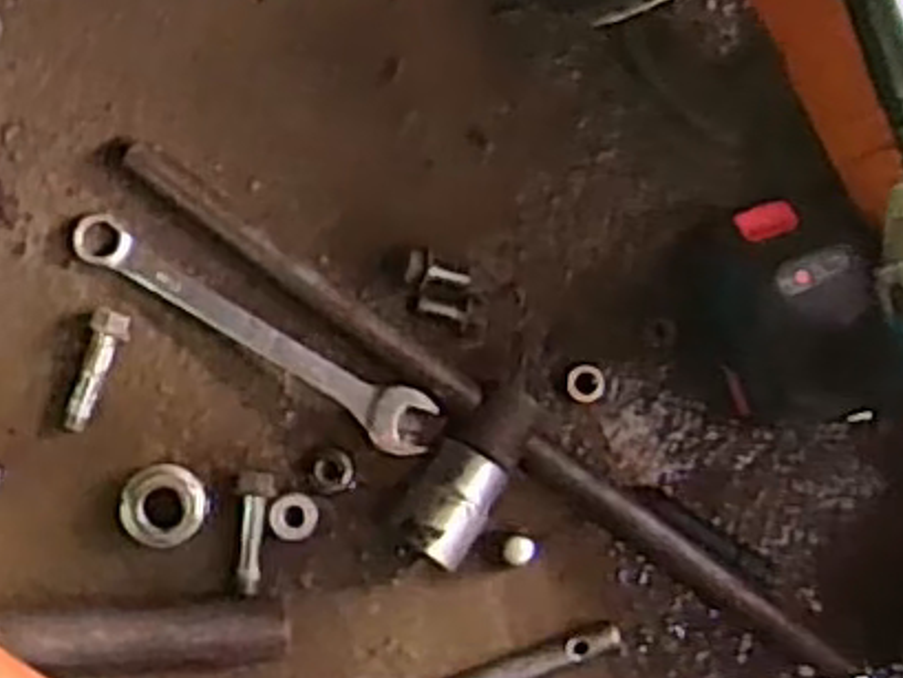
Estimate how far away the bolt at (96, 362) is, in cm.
62.6
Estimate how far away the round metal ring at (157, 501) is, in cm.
62.8
